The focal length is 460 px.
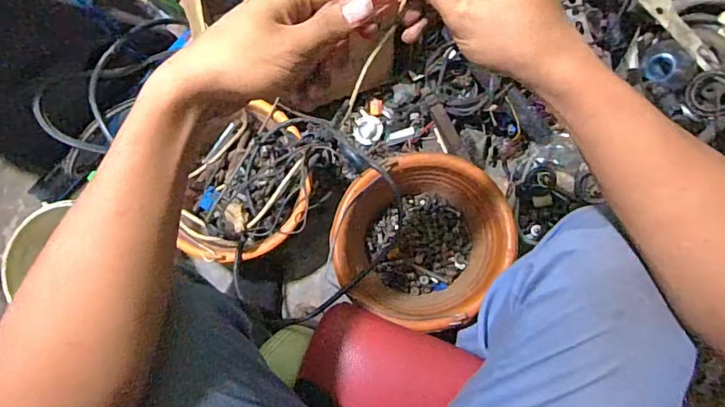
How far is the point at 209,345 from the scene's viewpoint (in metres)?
0.37

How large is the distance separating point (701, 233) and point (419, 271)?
0.50 metres

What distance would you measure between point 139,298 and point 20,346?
65mm

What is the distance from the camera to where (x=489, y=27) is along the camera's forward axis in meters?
0.29

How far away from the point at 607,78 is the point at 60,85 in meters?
0.75

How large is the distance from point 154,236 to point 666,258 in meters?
0.34

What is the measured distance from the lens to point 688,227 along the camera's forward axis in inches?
11.39

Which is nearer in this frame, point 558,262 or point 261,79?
point 261,79

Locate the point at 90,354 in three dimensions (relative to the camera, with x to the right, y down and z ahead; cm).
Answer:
(-16.3, 9.0, 27.8)

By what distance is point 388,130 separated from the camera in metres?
0.84

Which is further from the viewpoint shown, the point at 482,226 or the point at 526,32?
the point at 482,226

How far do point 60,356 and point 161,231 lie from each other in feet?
0.30

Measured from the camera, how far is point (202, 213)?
0.77 m

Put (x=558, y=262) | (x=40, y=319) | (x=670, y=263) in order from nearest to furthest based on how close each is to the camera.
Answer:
(x=40, y=319) → (x=670, y=263) → (x=558, y=262)

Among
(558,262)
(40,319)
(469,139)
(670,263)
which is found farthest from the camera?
(469,139)

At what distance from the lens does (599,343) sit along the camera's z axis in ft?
1.19

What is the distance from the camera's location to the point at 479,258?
718 mm

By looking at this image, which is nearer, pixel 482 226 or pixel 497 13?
pixel 497 13

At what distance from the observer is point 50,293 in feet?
0.89

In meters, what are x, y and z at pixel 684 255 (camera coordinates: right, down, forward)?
(0.205, 0.033, 0.295)

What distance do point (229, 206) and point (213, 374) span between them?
1.171 feet

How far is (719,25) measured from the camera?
0.62m

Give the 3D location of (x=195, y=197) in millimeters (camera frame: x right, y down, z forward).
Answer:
(-283, -9, 789)
